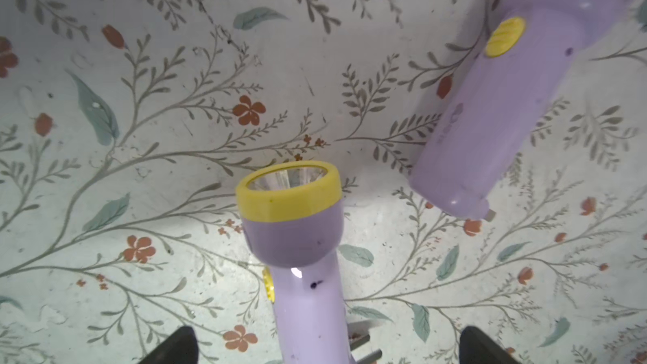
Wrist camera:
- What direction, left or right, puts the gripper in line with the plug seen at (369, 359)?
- right
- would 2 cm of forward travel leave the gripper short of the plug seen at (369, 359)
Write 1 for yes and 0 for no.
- 1
